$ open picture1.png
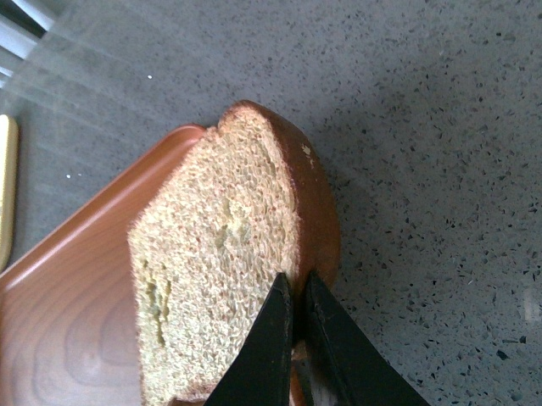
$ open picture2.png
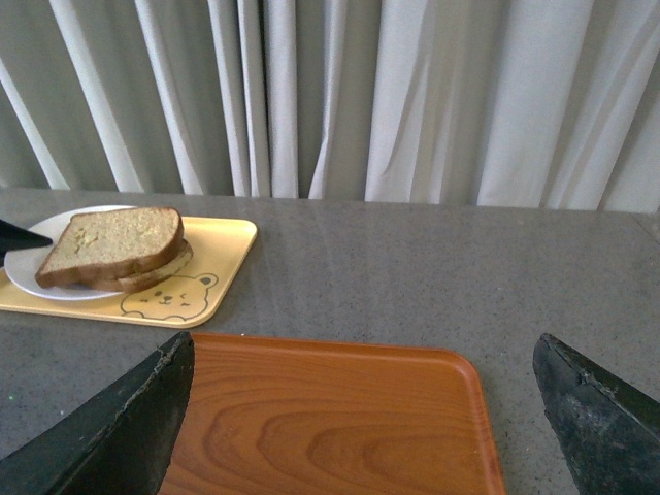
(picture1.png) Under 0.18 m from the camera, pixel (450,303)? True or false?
true
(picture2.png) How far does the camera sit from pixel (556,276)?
0.511 m.
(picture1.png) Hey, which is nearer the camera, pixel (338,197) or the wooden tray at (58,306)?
Pixel (338,197).
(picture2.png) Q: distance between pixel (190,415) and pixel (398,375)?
Roughly 0.189 m in a straight line.
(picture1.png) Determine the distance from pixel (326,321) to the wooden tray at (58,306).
It comes to 0.267 m.
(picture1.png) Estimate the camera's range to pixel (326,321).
About 0.077 m from the camera.
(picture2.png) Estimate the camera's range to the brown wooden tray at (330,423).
About 0.342 m.
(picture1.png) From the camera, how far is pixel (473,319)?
I'd estimate 0.127 m.
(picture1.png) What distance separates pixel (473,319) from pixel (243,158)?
It comes to 0.106 m.
